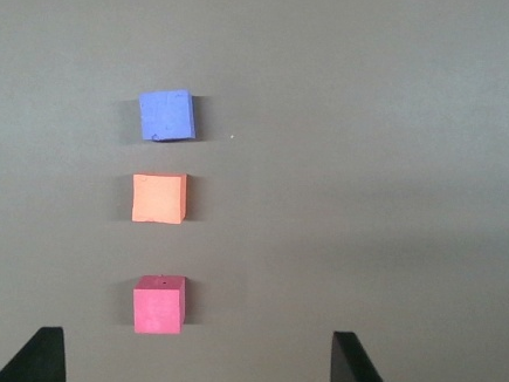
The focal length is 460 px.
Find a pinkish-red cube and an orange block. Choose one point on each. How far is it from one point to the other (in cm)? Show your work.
Pinkish-red cube: pixel (159, 304), depth ≈ 58.2 cm
Orange block: pixel (159, 197), depth ≈ 56.4 cm
Difference in the image plane ≈ 13.7 cm
Depth difference = 58.2 − 56.4 = 1.8 cm
Straight-line distance = √(difference in the image plane² + depth difference²) = √(13.7² + 1.8²) = 13.8 cm
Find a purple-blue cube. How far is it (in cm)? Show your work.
Position in the image: (166, 116)
Opposite edges: (141, 118), (193, 114)
Size in the image = √((193 − 141)² + (118 − 114)²) = 52 px
Actual size ≈ 6.5 cm
Distance from the camera = focal length × actual size ÷ size in the image = 460 × 6.5 ÷ 52 = 57.5 cm
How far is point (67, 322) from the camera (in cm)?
64.8
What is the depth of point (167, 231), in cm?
63.3
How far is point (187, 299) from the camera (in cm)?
64.1
